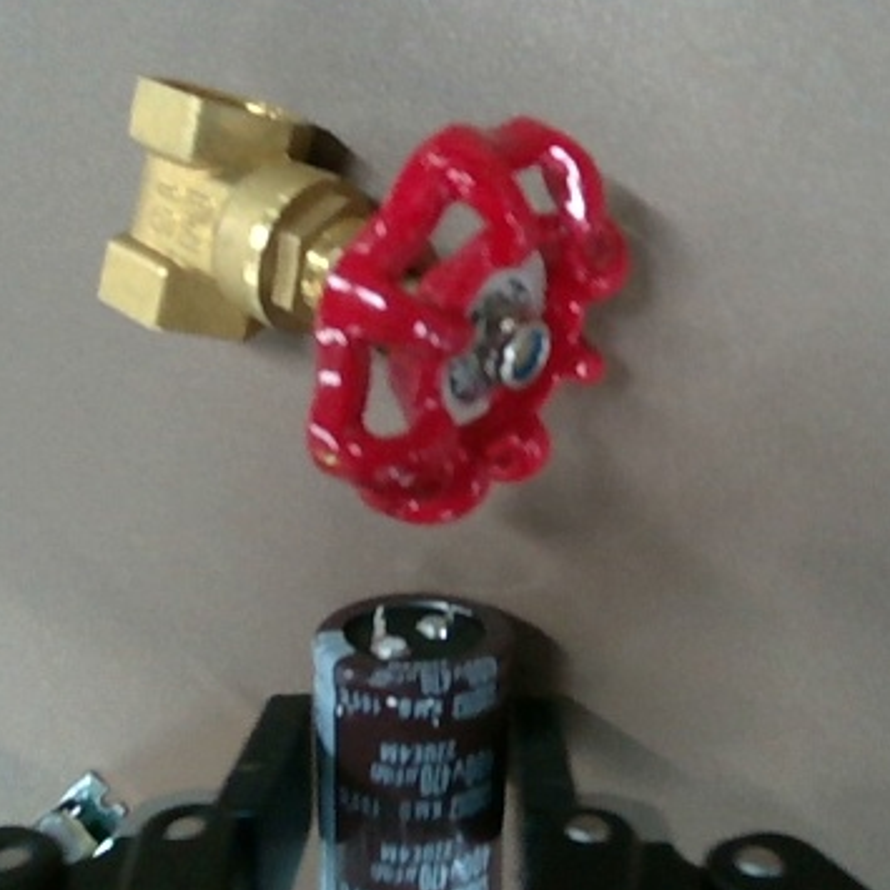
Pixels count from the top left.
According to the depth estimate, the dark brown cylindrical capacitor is 0.134 metres from the camera.
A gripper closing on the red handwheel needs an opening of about 0.048 metres.
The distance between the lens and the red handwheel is 0.113 metres.
